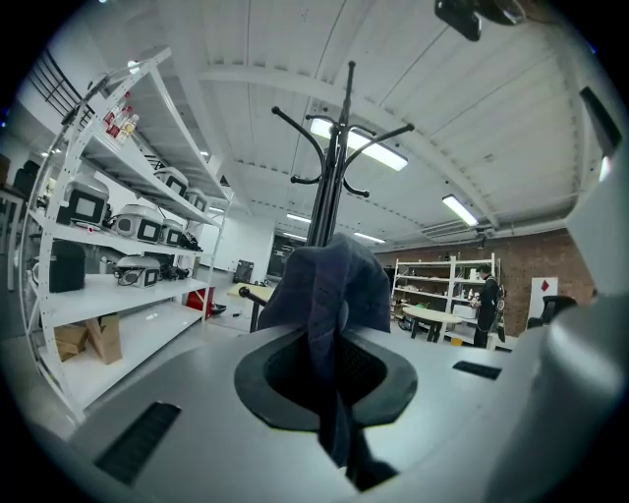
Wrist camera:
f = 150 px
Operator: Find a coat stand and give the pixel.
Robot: (334, 157)
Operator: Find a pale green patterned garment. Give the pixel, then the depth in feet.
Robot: I can't see the pale green patterned garment here.
